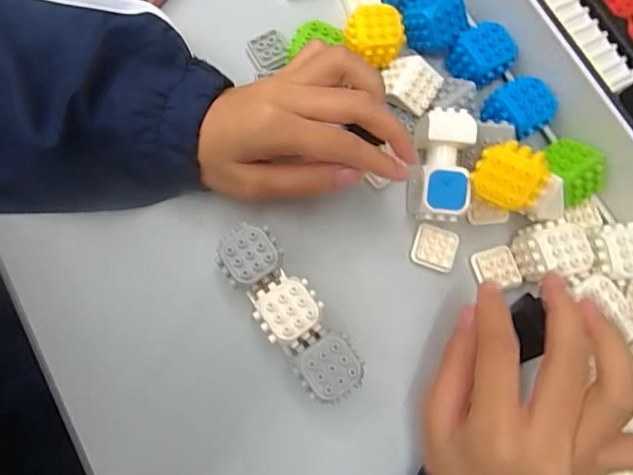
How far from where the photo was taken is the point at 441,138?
28.9cm

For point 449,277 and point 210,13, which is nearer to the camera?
point 449,277

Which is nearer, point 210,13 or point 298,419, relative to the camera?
point 298,419

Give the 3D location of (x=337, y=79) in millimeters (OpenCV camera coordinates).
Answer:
(11, -86, 243)

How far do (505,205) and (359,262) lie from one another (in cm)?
9.4

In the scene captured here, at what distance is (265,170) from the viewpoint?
251 mm

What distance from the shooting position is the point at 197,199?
0.967ft

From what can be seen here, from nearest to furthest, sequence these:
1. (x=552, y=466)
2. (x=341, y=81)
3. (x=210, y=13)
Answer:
(x=552, y=466), (x=341, y=81), (x=210, y=13)

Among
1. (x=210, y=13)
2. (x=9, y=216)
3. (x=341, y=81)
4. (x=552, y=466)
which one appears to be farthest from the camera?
(x=210, y=13)

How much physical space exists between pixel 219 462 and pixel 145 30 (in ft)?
0.88

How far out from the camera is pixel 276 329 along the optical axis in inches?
9.89

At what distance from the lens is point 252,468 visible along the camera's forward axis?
0.28 meters

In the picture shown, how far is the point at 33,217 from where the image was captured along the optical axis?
28.1 cm

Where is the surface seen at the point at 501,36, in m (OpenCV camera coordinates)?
(0.121, -0.134, 0.311)

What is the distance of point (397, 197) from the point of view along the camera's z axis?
314 mm

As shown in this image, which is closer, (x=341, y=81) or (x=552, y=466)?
(x=552, y=466)

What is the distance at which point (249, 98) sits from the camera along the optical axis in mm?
240

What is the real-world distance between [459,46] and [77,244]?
0.29 metres

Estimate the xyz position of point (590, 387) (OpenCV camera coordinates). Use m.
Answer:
(0.120, 0.066, 0.218)

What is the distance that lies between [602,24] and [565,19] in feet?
0.08

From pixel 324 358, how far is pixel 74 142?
0.630ft

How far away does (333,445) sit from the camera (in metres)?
0.28

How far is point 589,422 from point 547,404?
1.6 centimetres
